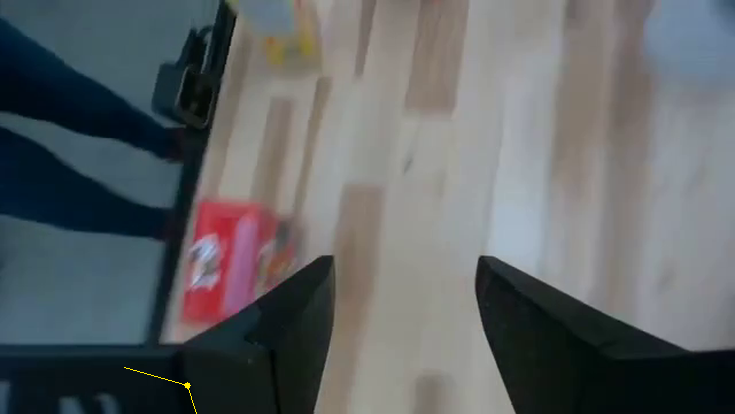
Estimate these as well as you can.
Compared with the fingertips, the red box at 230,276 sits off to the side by 91 mm left.
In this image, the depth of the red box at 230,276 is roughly 213 mm.
